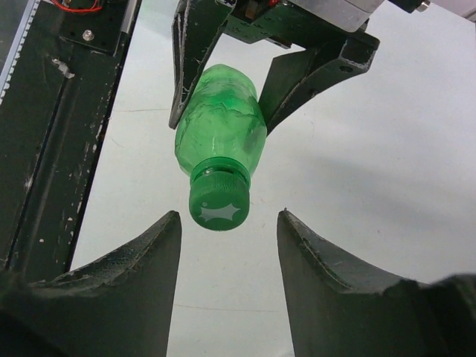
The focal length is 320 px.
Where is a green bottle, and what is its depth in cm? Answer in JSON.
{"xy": [221, 132], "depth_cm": 17.9}
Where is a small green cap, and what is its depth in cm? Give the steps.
Position in the image: (219, 193)
Edges: (189, 200), (249, 200)
Apparent span = 249 − 189 = 60 px
Real span ≈ 2.9 cm
Distance from the camera = focal length × real span ÷ apparent span = 320 × 2.9 ÷ 60 = 15.5 cm
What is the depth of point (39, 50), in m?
0.411
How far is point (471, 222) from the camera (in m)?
0.616
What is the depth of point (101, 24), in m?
0.440
